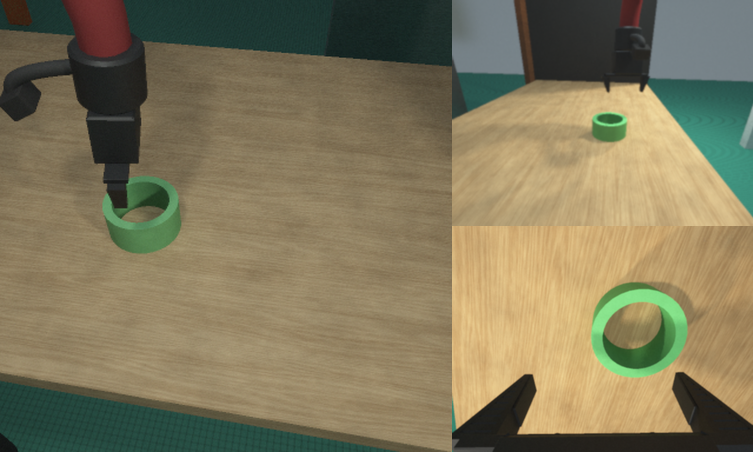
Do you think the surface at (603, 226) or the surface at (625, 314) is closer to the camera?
The surface at (603, 226).
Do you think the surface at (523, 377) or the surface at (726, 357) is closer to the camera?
The surface at (523, 377).
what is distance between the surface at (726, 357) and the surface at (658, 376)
About 9.7 cm.
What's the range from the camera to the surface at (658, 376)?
About 26.8 cm.
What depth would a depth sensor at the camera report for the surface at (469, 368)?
About 25.8 cm.
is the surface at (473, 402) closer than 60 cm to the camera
Yes.
